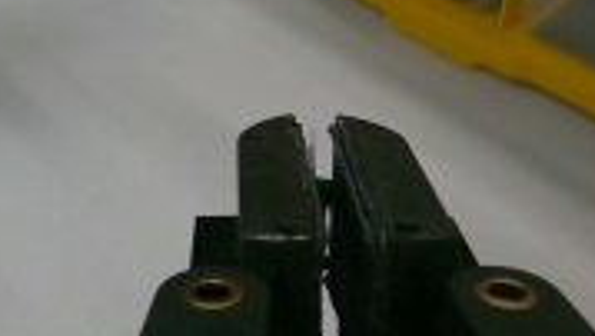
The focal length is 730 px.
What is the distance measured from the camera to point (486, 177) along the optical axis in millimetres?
316

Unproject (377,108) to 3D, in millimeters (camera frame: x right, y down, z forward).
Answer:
(38, -29, 352)

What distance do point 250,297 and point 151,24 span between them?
36.6 centimetres

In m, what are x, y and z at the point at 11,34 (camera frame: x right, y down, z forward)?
(-0.171, -0.079, 0.417)

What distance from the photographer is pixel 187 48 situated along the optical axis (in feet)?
1.300

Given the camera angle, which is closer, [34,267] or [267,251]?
[267,251]

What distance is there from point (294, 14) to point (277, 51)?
0.035 meters

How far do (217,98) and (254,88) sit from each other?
19 mm

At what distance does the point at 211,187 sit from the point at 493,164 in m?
0.125

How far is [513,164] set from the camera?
12.67 inches

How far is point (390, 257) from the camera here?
78 millimetres

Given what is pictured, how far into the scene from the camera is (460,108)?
34.8 centimetres

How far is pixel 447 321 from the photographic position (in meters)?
0.072

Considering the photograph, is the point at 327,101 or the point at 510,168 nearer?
the point at 510,168

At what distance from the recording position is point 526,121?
34.0 cm

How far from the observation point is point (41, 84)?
381 mm

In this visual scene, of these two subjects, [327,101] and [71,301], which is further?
[327,101]

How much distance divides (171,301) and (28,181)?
28.7cm

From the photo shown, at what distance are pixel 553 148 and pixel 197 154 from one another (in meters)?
0.160

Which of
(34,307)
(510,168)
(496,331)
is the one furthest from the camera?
(510,168)

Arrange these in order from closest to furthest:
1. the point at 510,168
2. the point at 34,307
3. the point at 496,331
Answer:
the point at 496,331, the point at 34,307, the point at 510,168

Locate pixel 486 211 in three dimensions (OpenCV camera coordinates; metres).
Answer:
(0.077, 0.017, 0.304)

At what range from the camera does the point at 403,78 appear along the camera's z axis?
0.366 meters
